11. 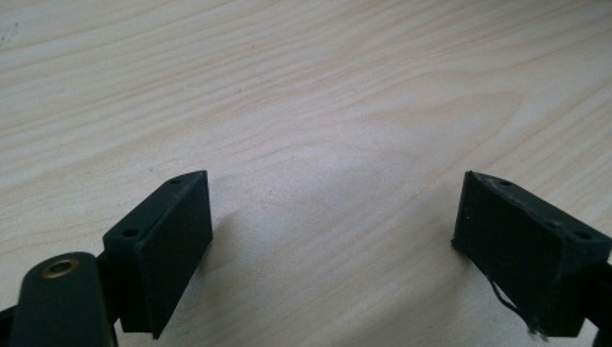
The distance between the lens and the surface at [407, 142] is 120 mm.
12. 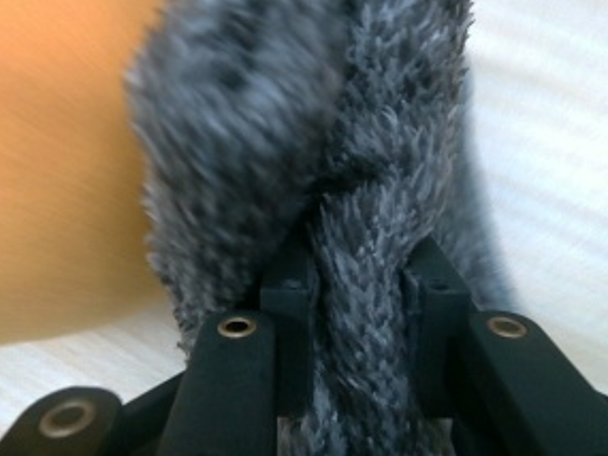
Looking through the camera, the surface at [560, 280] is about 123 mm away.
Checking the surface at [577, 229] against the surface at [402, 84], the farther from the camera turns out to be the surface at [577, 229].
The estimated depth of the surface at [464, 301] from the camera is 73 mm.
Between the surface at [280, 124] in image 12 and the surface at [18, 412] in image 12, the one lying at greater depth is the surface at [18, 412] in image 12.
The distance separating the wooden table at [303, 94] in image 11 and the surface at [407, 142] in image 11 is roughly 47 mm.
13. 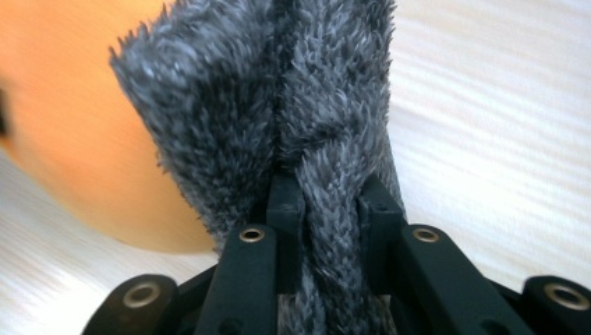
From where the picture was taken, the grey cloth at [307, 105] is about 80 mm away.
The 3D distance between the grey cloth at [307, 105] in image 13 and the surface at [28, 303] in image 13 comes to 178 mm.
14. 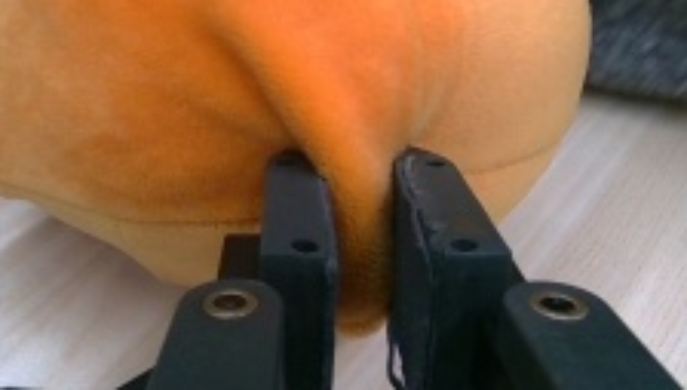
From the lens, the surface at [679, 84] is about 226 mm away.
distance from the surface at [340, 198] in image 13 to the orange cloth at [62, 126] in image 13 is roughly 104 mm
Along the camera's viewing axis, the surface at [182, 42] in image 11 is 148 mm out.
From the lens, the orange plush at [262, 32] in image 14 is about 89 mm away.
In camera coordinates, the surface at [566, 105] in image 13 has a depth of 194 mm.
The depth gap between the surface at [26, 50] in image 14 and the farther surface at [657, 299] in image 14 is 93 mm.
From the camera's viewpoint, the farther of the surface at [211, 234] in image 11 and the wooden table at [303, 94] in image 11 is the wooden table at [303, 94] in image 11.
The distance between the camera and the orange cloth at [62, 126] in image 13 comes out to 109 mm.
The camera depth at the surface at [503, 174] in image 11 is 113 mm.
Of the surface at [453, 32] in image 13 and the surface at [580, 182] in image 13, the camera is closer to the surface at [580, 182] in image 13.
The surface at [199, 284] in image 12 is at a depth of 83 mm.
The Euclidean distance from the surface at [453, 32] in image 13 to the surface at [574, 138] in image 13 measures 104 mm.
